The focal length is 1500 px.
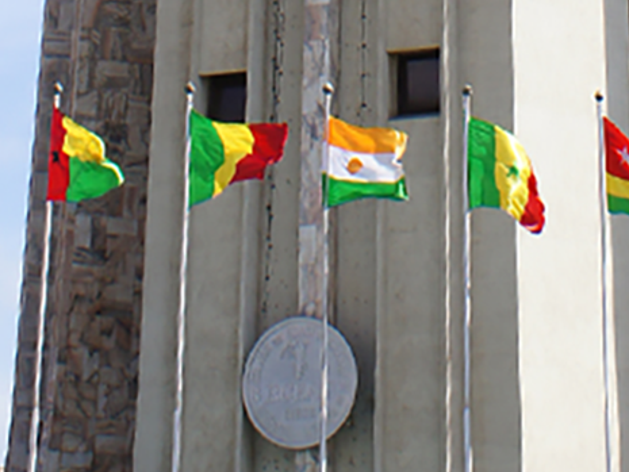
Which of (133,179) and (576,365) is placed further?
(133,179)

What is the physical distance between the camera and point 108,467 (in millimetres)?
27075

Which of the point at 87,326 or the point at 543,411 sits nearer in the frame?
the point at 543,411

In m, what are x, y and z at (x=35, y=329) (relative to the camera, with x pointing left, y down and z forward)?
(5.65, 1.90, 30.66)

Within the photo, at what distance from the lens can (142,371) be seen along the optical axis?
2481 centimetres

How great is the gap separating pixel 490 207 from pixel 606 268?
2.66m

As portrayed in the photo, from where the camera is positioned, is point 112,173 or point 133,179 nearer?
point 112,173

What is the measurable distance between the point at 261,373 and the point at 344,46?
557 centimetres

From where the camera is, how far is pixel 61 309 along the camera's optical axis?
2775cm

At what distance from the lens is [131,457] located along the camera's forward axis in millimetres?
27109

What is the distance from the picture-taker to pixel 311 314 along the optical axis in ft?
75.9

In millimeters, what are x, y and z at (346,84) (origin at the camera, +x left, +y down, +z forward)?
(-532, -2462, 24445)

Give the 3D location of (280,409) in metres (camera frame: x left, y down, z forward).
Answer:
(0.52, 2.66, 22.99)

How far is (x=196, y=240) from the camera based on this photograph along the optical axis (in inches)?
976

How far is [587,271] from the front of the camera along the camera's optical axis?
2355cm

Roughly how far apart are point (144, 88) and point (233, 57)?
4.05m

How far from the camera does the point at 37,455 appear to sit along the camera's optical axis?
27625 millimetres

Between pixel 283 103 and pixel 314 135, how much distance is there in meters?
1.16

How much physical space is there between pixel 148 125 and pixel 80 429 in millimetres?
5976

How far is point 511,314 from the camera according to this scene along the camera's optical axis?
22599 mm

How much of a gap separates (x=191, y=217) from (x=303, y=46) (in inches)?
132
